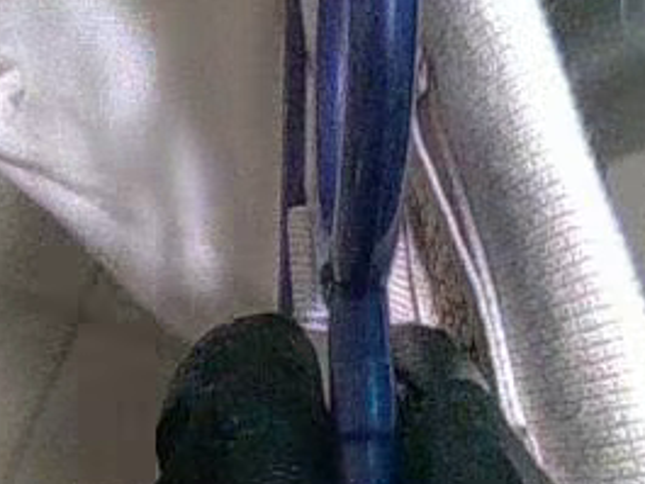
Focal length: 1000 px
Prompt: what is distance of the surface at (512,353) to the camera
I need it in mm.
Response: About 96 millimeters.

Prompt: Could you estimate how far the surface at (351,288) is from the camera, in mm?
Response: Maybe 78 millimeters.

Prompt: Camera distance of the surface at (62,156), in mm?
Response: Approximately 217 millimeters.

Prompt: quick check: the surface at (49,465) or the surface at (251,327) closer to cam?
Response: The surface at (251,327) is the nearer one.

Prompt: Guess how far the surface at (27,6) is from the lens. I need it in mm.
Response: 195 millimeters.

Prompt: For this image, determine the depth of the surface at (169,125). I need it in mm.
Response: The depth is 201 millimeters.

